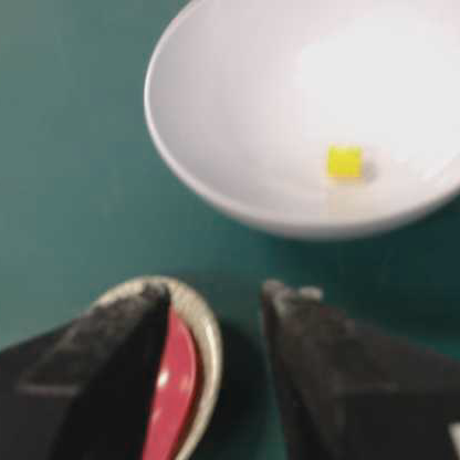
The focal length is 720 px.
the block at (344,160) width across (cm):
1.6
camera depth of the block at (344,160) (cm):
32.8
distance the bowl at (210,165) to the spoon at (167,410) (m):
0.112
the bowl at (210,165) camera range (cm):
32.4
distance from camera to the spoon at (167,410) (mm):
282
